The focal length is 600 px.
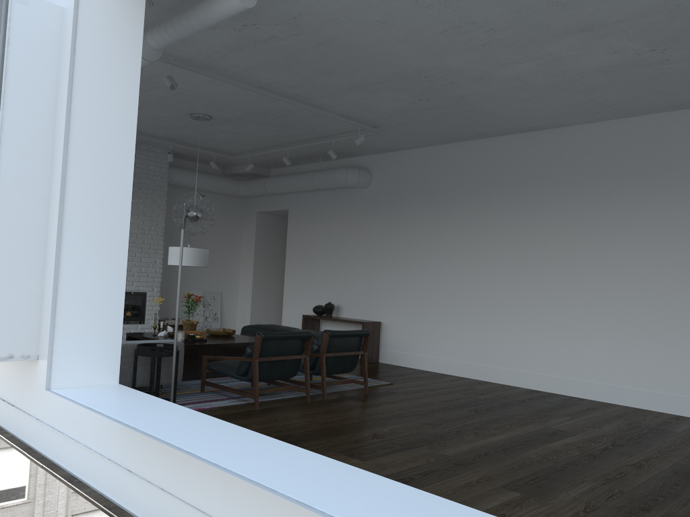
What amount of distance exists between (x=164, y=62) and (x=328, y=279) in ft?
16.7

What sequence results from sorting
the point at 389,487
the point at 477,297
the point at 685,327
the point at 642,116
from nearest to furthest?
the point at 389,487 < the point at 685,327 < the point at 642,116 < the point at 477,297

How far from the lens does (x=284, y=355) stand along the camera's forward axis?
5666 mm

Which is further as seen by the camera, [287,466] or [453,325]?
[453,325]

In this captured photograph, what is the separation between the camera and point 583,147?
279 inches

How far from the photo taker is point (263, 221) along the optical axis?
11.6 m

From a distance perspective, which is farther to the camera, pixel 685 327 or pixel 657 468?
pixel 685 327

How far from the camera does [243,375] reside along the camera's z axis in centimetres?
560

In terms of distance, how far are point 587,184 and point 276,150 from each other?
455cm

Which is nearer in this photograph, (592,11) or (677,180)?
(592,11)

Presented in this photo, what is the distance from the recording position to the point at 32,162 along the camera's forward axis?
389cm

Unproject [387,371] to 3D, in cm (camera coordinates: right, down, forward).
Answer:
(58, 154, 818)

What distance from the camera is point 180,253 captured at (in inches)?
186

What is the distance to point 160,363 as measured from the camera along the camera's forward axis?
545 cm

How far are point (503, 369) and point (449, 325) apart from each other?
981mm

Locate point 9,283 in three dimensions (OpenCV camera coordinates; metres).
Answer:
(-2.14, 0.16, 3.80)

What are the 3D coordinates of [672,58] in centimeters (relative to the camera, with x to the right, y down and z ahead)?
(275, -169, 503)

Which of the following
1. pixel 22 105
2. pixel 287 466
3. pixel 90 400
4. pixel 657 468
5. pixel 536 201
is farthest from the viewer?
pixel 536 201

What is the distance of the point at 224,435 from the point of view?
7.33 ft

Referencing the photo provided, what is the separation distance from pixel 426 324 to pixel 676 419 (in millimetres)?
3387

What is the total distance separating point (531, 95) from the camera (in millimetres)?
6201

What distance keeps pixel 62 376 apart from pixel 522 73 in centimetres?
464

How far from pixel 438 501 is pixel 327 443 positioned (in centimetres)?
281
